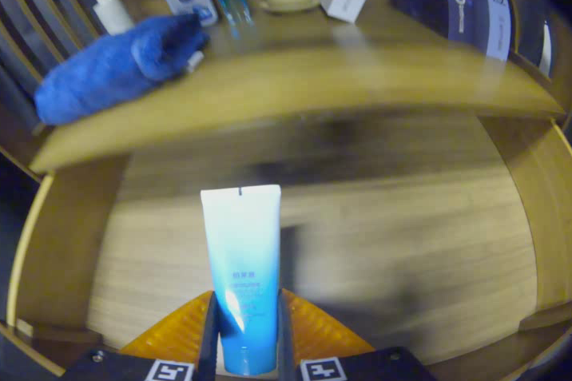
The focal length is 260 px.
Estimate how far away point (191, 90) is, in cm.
20.0
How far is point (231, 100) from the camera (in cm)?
18.0
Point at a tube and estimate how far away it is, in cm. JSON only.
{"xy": [241, 208], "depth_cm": 12.1}
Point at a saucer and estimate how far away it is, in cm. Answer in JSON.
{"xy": [266, 5], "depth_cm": 25.9}
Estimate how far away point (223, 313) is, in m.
0.123
